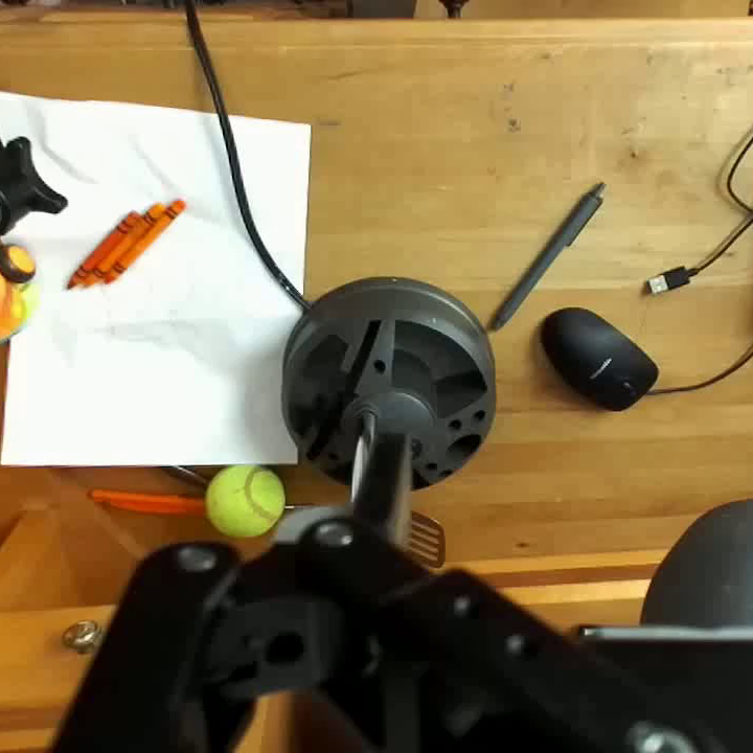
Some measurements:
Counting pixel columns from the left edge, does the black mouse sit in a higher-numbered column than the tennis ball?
Yes.
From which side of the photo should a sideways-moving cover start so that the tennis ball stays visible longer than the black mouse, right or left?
Right.
